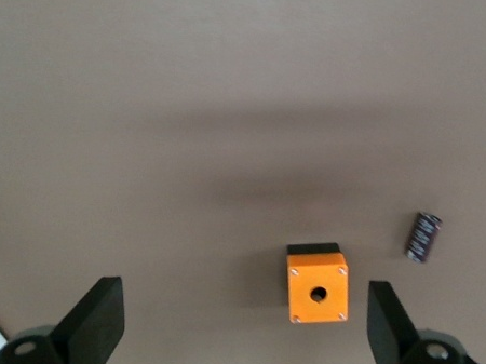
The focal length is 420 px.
Exercise: find the lateral displacement from the fingertips to the orange box at column 318, row 286. Answer in mm. Format: JSON Use signs: + is left.
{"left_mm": -67}
How far ahead of your fingertips is the small dark block at column 422, row 236, counting only the way the gripper faces? Answer in mm. Format: JSON
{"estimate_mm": 372}
how much further does the gripper need to advance to be level with the orange box at column 318, row 286
Answer in mm. Format: JSON
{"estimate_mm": 352}
Estimate how far the small dark block at column 422, row 236 sits to the left or right of the gripper tips. Answer in mm. Format: JSON Use signs: + is left.
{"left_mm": -206}
